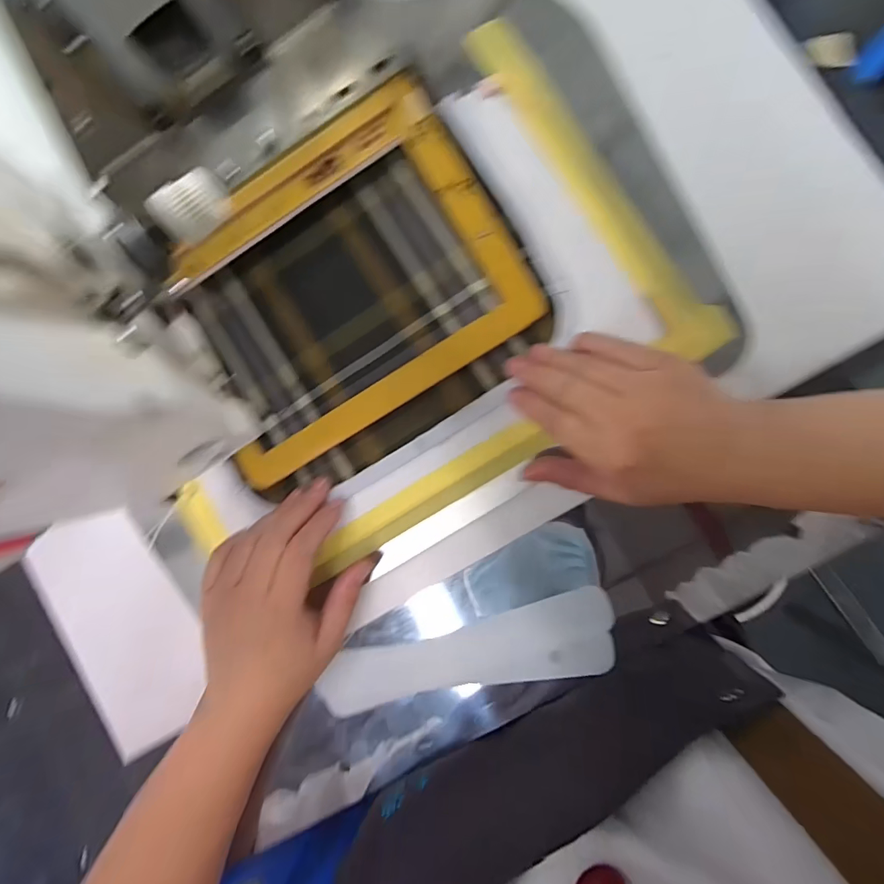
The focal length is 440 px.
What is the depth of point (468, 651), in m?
0.281
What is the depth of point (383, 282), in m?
0.269
